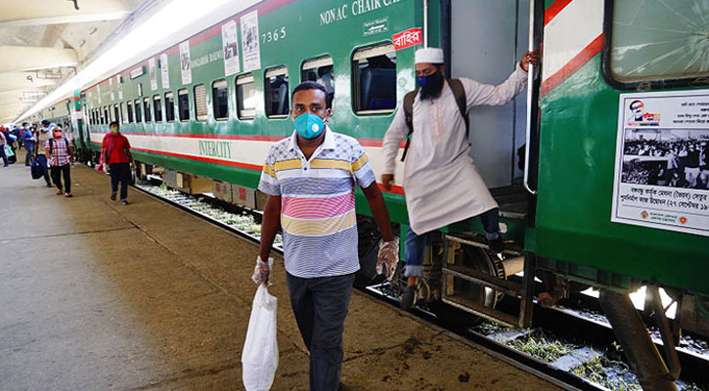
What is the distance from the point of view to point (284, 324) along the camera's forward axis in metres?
4.28

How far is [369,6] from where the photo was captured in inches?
168

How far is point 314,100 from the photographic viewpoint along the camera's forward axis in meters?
2.63

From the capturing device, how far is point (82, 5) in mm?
17109

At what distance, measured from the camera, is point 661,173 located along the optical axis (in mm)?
2588

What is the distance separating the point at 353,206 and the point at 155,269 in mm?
3956

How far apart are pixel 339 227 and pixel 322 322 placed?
0.52 meters

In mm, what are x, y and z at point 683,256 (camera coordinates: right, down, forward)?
(1613, 300, 2555)

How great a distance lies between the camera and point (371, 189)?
280 cm

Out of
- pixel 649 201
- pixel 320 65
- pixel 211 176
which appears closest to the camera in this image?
pixel 649 201

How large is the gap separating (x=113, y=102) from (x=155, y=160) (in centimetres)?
435

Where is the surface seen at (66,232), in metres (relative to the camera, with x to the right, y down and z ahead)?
(-4.52, 0.57, 8.15)

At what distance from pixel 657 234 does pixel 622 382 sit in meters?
1.69

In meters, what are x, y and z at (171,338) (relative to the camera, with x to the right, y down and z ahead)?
(-1.42, 1.12, 4.05)

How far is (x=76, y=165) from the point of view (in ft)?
74.3

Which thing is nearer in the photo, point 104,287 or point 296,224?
point 296,224

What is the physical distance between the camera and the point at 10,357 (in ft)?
12.5

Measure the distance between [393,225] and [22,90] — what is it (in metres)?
56.9

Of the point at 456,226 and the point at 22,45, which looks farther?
the point at 22,45

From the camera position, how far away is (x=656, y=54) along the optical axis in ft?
8.48

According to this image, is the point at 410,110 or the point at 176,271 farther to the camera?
the point at 176,271

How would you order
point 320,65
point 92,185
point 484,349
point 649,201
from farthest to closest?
point 92,185
point 320,65
point 484,349
point 649,201

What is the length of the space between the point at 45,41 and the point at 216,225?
88.5 feet
